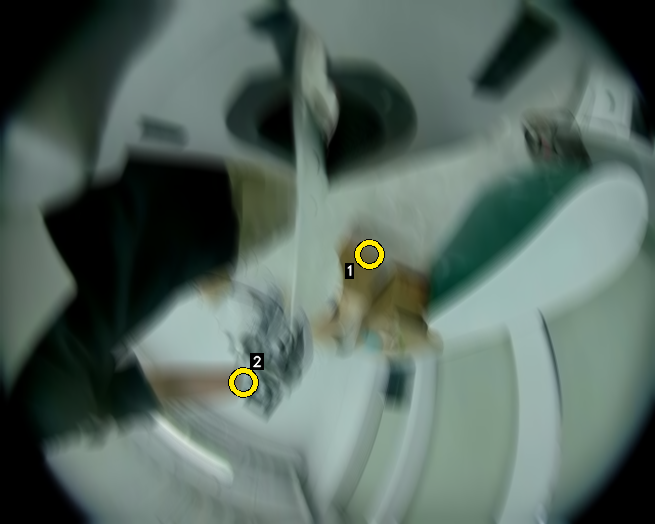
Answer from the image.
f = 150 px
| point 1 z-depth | 1.3 m |
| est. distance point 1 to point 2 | 1.2 m |
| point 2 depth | 0.2 m |
